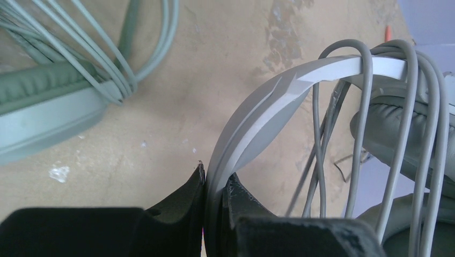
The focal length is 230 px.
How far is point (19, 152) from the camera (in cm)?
13.0
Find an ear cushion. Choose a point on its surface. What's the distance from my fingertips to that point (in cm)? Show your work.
Where the fingertips would meet: at (218, 169), depth ≈ 14.8 cm
Ear cushion: at (37, 84), depth ≈ 12.7 cm
Ahead = object depth − fingertip depth = 12.7 − 14.8 = -2.1 cm
Right of the fingertips ≈ -10.1 cm
Down from the fingertips ≈ -5.1 cm
Total distance = √(ahead² + right² + down²) = √((-2.1)² + (-10.1)² + (-5.1)²) = 11.5 cm
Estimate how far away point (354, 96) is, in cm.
56.5
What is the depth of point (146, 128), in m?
0.27
